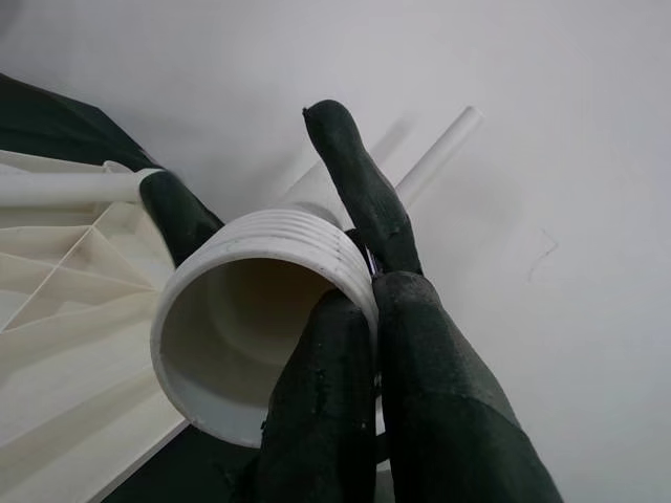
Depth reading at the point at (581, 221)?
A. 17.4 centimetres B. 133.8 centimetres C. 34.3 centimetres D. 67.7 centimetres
D
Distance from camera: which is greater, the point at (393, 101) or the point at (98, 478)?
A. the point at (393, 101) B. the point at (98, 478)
A
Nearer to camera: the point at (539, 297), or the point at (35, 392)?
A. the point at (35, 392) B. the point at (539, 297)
A
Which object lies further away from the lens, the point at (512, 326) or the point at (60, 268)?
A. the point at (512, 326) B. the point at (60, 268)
A
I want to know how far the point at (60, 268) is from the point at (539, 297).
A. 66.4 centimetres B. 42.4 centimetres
A
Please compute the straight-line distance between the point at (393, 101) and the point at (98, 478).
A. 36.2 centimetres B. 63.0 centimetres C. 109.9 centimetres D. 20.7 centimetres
B
